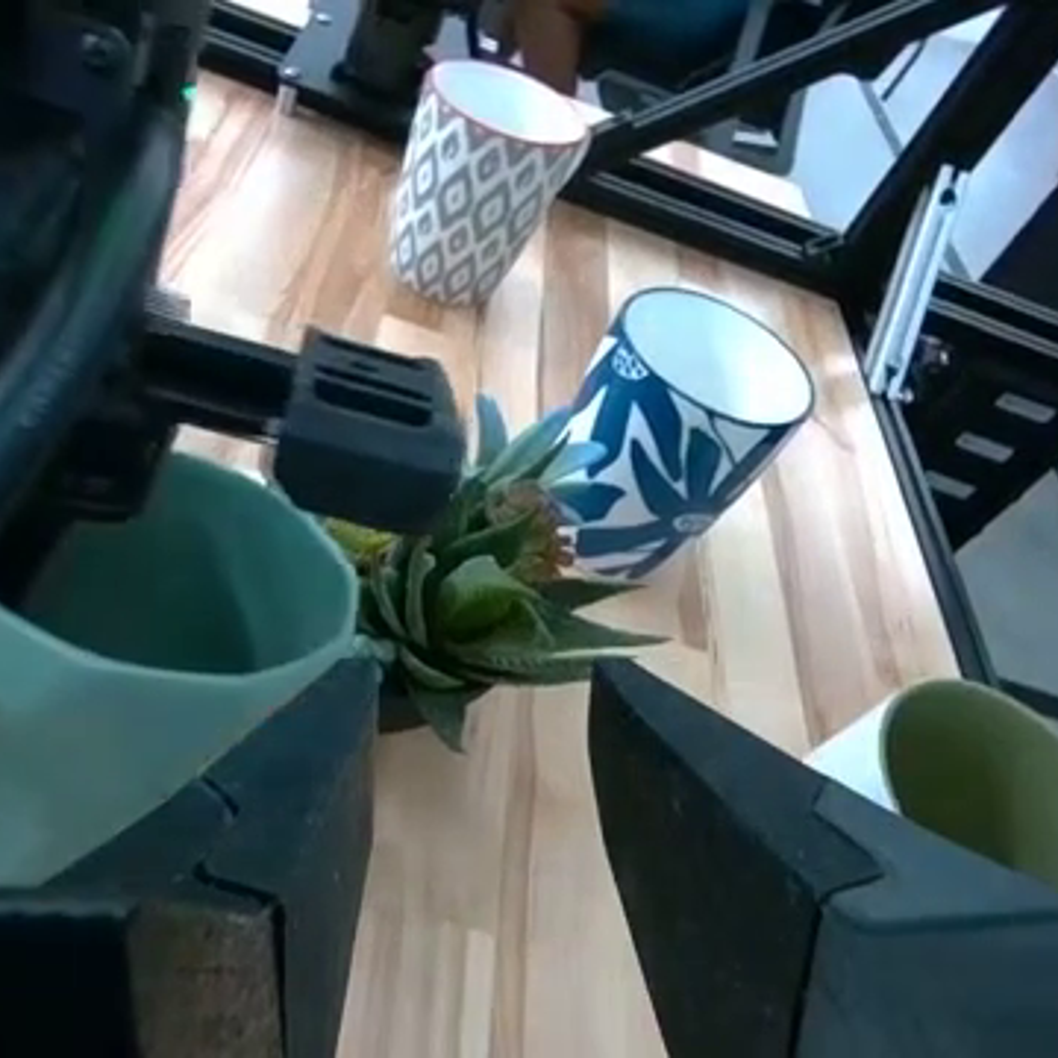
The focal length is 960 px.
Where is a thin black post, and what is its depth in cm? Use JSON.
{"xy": [809, 63], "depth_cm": 57.6}
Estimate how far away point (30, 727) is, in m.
0.172
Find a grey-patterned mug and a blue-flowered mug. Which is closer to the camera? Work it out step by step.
Grey-patterned mug: at (498, 133), depth ≈ 45.0 cm
Blue-flowered mug: at (692, 407), depth ≈ 34.5 cm
Comparison: 34.5 < 45.0
Answer: blue-flowered mug
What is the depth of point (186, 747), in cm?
17.5
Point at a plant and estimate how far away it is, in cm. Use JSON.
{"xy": [471, 621], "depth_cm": 26.5}
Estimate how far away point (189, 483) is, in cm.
21.8
